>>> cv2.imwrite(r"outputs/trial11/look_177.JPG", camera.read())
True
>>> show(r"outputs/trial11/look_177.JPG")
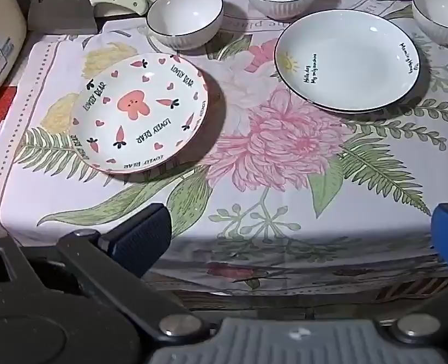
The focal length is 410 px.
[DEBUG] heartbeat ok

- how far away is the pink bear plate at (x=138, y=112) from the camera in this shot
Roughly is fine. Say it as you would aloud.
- fifty-five centimetres
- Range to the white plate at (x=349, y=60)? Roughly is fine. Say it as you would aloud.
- fifty-four centimetres
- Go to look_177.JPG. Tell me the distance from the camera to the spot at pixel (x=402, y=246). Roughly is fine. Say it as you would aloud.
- forty-seven centimetres
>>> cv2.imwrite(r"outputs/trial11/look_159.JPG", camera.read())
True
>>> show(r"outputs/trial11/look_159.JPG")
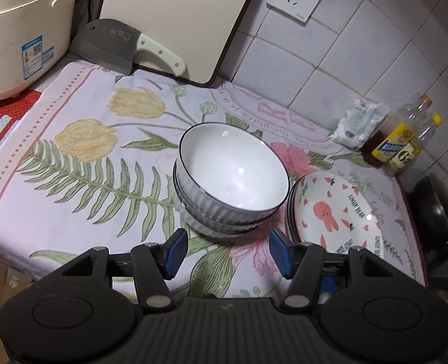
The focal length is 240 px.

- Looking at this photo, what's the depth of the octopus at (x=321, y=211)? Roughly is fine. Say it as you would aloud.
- thirty-five centimetres
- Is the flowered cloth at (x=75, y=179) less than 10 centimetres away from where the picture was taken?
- no
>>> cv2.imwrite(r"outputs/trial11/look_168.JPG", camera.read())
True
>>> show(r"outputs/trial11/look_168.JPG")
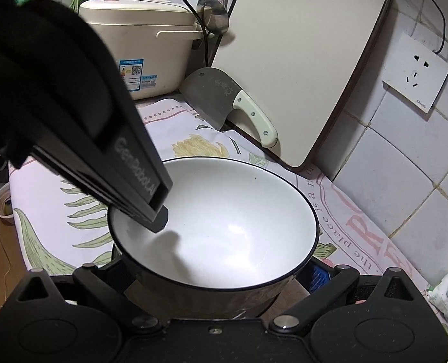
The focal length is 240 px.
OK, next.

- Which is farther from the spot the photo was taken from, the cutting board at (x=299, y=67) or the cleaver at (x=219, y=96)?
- the cleaver
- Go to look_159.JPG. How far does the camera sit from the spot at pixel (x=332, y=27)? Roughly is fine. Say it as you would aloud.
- thirty-six centimetres
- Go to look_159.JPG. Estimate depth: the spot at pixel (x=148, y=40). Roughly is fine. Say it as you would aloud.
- thirty-six centimetres
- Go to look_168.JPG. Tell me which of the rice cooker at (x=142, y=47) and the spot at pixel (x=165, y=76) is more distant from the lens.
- the spot at pixel (x=165, y=76)
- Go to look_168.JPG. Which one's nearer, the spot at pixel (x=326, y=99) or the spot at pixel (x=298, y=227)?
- the spot at pixel (x=298, y=227)
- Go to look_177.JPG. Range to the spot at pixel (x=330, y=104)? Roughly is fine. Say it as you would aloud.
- fifty-one centimetres
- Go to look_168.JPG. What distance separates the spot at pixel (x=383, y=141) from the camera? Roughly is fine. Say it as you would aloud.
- thirty-one centimetres
